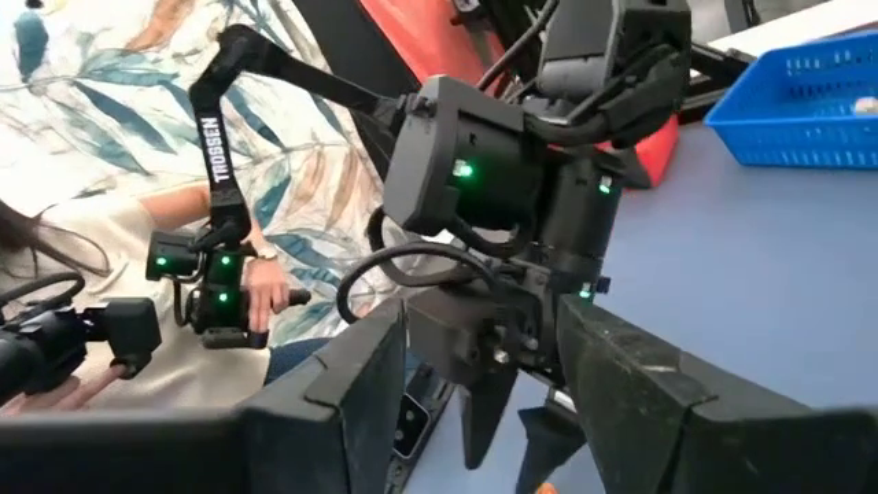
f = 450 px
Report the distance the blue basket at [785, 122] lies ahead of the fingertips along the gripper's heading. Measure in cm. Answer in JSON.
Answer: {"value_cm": 26.2}
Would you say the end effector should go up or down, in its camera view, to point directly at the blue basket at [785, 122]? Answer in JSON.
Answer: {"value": "up"}
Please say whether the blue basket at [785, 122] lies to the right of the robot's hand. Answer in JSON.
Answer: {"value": true}
